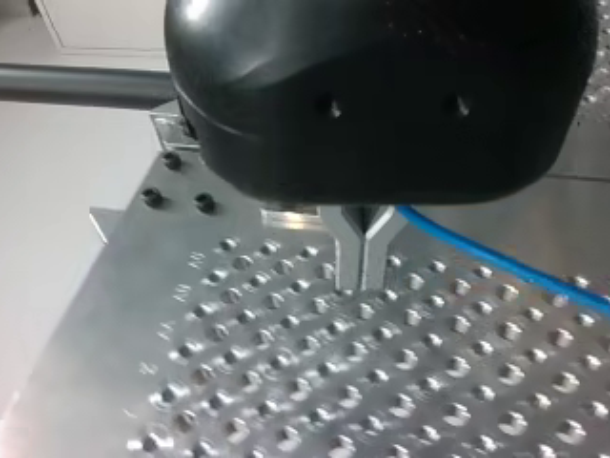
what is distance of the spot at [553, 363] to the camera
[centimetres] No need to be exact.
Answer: about 22 cm
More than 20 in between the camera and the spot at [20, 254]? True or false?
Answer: true
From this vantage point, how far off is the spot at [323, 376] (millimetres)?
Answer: about 228 mm
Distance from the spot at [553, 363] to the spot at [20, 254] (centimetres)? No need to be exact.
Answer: about 127 cm
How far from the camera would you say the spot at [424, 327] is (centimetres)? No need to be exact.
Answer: about 24 cm
